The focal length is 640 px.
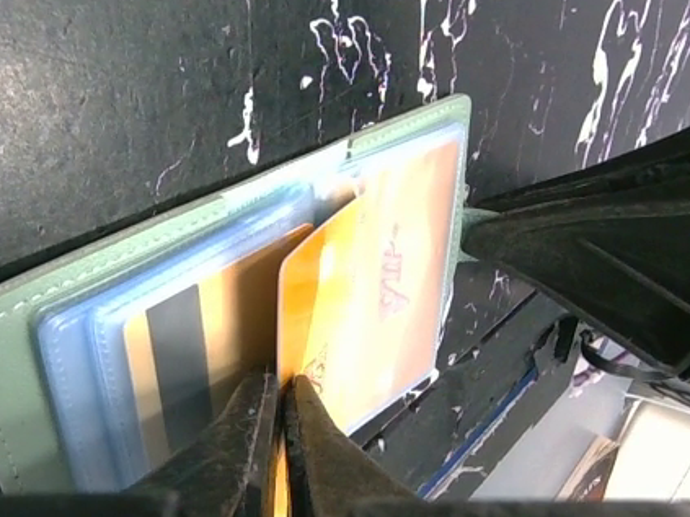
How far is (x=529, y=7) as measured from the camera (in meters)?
0.220

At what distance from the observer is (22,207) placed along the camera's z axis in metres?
0.099

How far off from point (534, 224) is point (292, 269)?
10.1 cm

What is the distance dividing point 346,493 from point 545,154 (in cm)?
22.8

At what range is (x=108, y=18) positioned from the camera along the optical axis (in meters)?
0.102

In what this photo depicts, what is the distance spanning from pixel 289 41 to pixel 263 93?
0.012 m

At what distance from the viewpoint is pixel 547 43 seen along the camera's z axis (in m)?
0.243

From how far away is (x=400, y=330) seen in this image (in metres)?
0.207

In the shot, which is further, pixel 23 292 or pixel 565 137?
pixel 565 137

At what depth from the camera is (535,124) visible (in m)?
0.259

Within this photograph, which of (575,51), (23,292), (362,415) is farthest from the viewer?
(575,51)

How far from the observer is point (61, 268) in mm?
105

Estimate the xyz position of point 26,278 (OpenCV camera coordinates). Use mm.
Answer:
(-53, 3, 102)

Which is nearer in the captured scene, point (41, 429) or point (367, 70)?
point (41, 429)

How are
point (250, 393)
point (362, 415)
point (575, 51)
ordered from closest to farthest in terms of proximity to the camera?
point (250, 393)
point (362, 415)
point (575, 51)

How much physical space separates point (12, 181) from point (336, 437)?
0.065 metres

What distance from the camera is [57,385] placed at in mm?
110

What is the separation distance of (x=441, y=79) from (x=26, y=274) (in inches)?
5.15

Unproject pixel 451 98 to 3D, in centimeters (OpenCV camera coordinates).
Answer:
(3.1, -4.7, 19.7)

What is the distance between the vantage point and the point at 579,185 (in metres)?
0.214

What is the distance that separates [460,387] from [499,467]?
0.137 meters

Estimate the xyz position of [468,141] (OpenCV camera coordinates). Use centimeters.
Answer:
(4.0, -3.8, 21.8)
